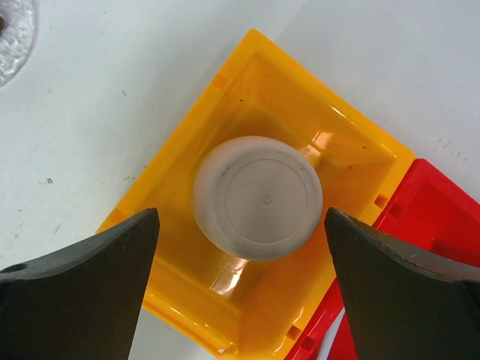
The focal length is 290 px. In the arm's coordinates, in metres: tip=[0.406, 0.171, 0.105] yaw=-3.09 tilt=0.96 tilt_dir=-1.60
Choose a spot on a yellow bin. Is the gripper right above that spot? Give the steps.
Yellow bin: pixel (245, 309)
Spot straight below the gripper: (240, 214)
Gap right in the picture ≈ 0.011 m
Gap up in the picture ≈ -0.076 m
Picture right, in the arm's axes = (cos(yaw), sin(yaw)) = (cos(-3.09), sin(-3.09)) = (-0.999, -0.052)
Picture up, in the arm's axes = (-sin(yaw), cos(yaw)) = (0.052, -0.999)
Move = gap right × picture right + gap up × picture up = 0.011 × (-0.999, -0.052) + (-0.076) × (0.052, -0.999) = (-0.015, 0.075) m
Target = tip + move = (0.406, 0.171) + (-0.015, 0.075) = (0.391, 0.246) m
Length of the move = √((-0.015)² + 0.075²) = 0.076 m
Lined up (within 0.02 m)? 0.076 ≥ 0.02, so no
